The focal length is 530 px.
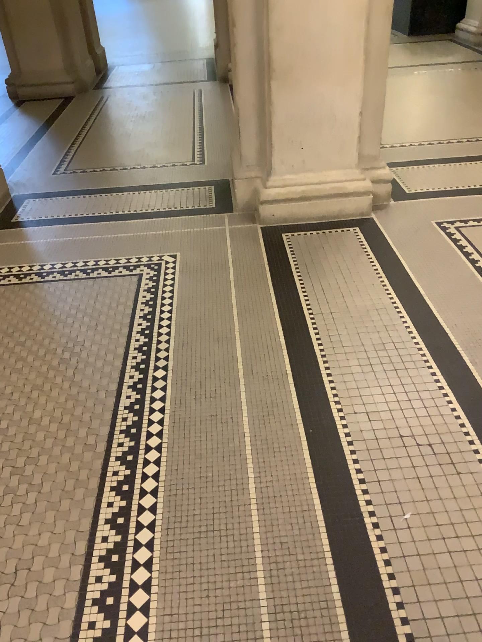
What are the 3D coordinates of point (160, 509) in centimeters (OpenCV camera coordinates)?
(-25, 63, 171)

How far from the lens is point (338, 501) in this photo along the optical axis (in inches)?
66.3

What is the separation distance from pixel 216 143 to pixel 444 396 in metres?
3.49

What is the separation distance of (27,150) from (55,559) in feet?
13.8

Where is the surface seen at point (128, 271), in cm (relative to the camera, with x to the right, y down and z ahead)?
(-63, -24, 300)

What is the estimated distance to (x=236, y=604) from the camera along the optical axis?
145 centimetres

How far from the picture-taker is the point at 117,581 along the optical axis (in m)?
1.52

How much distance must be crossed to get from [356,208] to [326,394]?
1.66 metres

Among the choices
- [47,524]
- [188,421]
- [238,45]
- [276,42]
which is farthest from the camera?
[238,45]

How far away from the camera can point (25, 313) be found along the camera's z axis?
2717mm

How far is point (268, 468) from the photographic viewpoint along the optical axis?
5.95 ft

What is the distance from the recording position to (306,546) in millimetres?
1564

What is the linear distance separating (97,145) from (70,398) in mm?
3355

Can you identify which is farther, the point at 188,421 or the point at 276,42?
the point at 276,42

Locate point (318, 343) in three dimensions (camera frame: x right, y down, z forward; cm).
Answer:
(35, 13, 236)

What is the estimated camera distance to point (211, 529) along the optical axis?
1.64 m

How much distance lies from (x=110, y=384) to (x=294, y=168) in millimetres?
1801

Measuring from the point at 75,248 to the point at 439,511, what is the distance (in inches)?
98.9

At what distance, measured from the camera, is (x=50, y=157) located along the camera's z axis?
4660mm

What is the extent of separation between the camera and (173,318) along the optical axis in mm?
2582

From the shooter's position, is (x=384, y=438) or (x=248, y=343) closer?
(x=384, y=438)

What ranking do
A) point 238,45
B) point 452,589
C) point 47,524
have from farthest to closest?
point 238,45 > point 47,524 > point 452,589

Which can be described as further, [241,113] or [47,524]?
[241,113]
